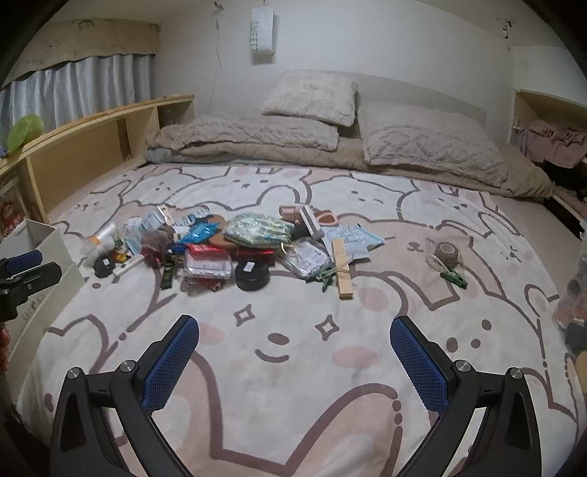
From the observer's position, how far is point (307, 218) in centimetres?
39.0

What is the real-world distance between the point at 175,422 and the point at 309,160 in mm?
784

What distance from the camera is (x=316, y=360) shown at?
21.6 centimetres

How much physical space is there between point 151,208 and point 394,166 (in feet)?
2.57

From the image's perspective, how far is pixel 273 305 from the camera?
0.915ft

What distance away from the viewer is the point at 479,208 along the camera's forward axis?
0.52m

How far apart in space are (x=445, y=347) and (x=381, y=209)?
355 mm

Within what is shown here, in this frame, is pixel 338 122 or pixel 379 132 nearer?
pixel 379 132

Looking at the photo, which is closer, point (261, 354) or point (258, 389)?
point (258, 389)

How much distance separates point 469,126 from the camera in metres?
0.68

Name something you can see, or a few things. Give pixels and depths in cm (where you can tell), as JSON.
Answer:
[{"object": "sheet", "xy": [293, 385], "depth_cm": 19.3}, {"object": "wooden shelf", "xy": [95, 146]}, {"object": "tape roll", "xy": [448, 252], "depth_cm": 32.9}, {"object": "wooden stick", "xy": [341, 265], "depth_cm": 31.2}]

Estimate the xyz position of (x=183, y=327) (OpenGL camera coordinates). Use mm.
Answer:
(-52, -35, -93)

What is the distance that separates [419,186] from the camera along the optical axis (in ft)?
2.04

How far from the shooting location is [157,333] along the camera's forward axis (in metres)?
0.23

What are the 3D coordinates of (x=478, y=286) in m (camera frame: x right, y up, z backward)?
(0.309, -0.057, -0.288)

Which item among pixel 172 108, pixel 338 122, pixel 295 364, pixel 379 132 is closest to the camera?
pixel 295 364

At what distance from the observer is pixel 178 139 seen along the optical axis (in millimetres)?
769

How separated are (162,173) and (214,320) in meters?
0.71
